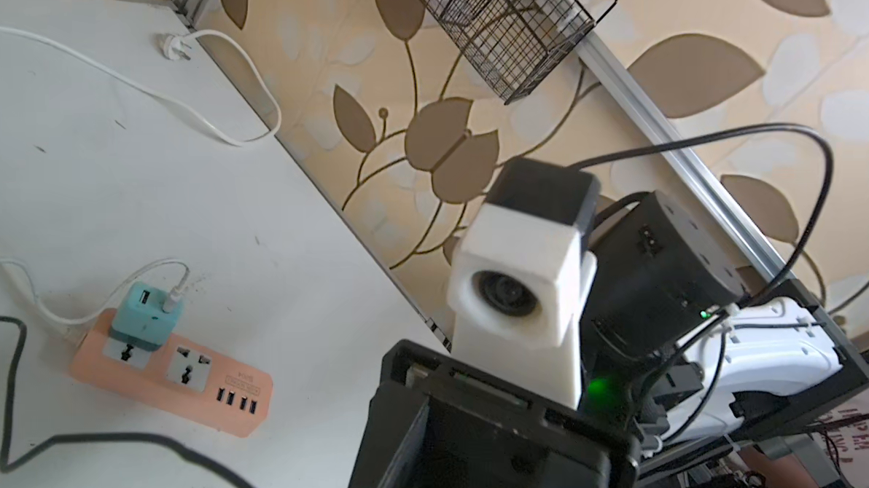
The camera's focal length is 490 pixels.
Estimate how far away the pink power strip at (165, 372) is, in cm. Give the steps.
Physical size ≈ 15.7 cm
Endpoints: (84, 339), (267, 414)
Apparent size = √((267 − 84)² + (414 − 339)²) = 198 px
Distance from the camera = focal length × physical size / apparent size = 490 × 15.7 / 198 = 38.9 cm
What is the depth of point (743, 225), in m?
0.601
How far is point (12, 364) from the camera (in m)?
0.363
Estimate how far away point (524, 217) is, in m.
0.144
